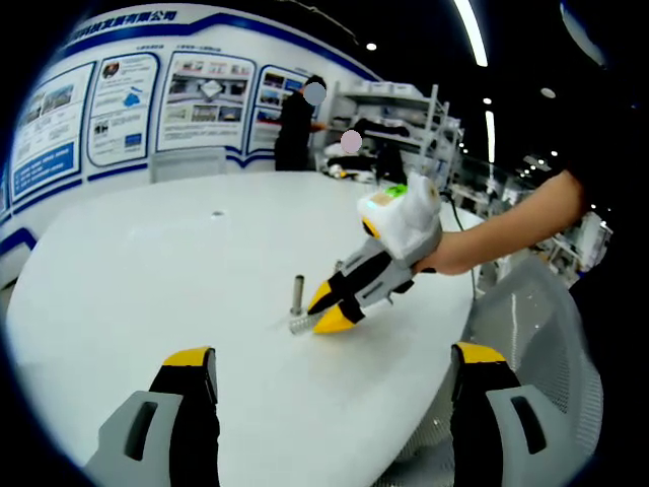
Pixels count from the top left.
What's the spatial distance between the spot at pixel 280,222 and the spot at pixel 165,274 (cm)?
Approx. 31.6 centimeters.
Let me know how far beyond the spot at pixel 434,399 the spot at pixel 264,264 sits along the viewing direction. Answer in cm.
Approx. 18.3 centimeters.
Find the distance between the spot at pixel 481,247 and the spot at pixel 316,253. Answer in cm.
Approx. 30.6 centimeters.
